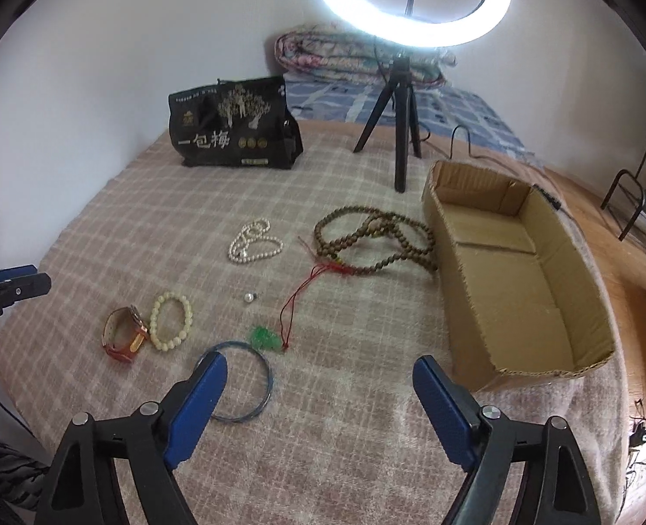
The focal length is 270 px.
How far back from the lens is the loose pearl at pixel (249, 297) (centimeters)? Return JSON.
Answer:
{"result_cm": 23.9}
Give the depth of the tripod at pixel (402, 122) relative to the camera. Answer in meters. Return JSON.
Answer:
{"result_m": 0.328}
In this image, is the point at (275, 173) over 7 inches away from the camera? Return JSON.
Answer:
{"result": true}
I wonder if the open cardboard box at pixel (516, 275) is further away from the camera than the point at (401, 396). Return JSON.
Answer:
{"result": true}
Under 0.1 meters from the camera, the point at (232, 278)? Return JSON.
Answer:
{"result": false}
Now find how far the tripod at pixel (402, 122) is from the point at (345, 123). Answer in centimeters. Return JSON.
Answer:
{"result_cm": 24.5}
